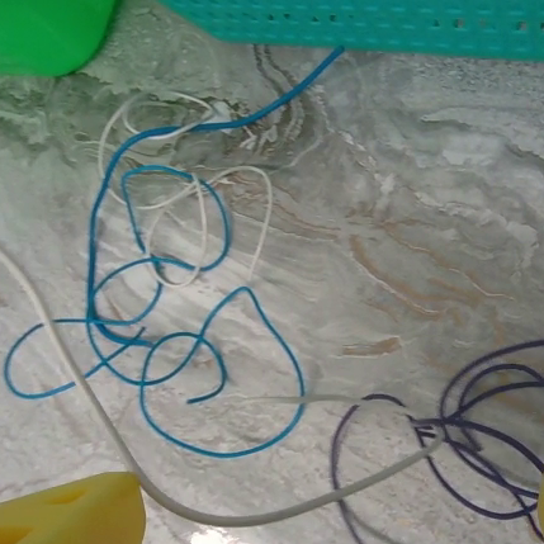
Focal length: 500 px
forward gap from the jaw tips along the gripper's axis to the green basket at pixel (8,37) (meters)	0.220
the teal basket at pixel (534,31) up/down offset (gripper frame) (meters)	up by 0.086
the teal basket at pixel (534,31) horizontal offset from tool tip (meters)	right by 0.070
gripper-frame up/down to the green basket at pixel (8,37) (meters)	up by 0.089
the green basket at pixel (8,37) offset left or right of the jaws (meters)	left by 0.170
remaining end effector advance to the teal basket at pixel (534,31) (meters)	0.128
